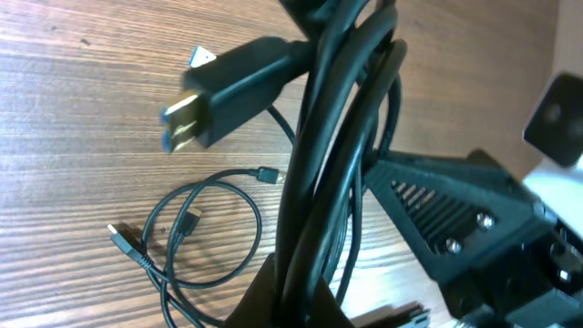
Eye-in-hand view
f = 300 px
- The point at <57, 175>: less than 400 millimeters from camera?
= Yes.
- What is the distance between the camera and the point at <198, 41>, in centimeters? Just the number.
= 29.4
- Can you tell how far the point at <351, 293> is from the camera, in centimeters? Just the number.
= 42.5
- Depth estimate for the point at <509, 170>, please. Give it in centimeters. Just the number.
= 60.0
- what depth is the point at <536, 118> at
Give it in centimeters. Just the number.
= 15.9
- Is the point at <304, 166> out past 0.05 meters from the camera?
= Yes.
